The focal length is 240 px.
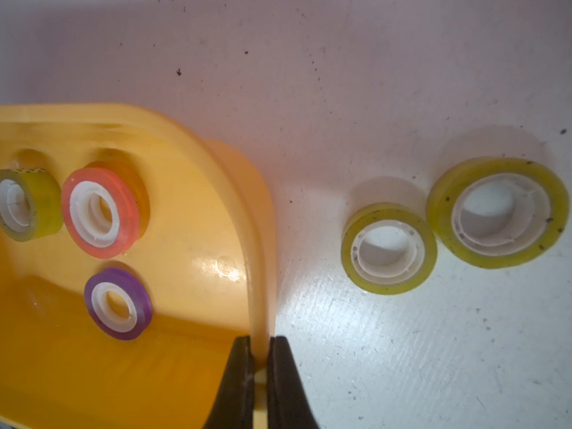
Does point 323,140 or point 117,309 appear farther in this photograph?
point 117,309

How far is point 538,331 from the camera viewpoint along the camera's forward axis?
14.1 centimetres

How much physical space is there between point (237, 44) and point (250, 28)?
1.1cm

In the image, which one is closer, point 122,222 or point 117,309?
point 122,222

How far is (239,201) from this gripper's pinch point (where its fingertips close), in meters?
0.060

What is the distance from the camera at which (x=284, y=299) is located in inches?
6.98

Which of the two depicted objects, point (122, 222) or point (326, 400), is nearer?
point (122, 222)

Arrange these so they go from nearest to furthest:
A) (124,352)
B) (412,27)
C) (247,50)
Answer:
(412,27)
(247,50)
(124,352)

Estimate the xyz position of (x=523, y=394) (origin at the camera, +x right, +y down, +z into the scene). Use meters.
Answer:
(0.136, 0.096, 0.150)

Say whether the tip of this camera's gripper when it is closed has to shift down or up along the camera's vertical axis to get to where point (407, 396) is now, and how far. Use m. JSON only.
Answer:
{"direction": "down", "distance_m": 0.063}

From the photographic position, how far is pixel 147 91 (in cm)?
17.1

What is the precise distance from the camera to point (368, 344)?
168 mm

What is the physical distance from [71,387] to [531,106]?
30.2cm

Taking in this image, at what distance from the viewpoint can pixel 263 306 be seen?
0.077m

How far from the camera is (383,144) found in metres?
0.141

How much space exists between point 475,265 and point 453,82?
0.285 feet

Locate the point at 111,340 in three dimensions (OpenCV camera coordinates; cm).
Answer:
(-13.7, 9.2, 17.7)

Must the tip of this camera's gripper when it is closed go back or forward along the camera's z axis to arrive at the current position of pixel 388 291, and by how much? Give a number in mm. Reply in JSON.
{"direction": "forward", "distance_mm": 47}

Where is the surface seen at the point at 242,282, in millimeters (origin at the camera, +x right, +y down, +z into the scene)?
(-30, 43, 159)

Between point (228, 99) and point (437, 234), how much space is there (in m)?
0.144

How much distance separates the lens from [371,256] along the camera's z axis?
0.507 feet

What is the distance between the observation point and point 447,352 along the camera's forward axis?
15.6 centimetres

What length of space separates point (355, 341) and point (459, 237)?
0.091 meters

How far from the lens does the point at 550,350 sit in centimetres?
14.2

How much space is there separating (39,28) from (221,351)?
285mm

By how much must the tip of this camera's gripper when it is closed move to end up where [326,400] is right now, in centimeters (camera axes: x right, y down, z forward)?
(3.7, 8.1, 9.1)

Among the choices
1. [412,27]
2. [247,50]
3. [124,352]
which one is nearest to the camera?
[412,27]
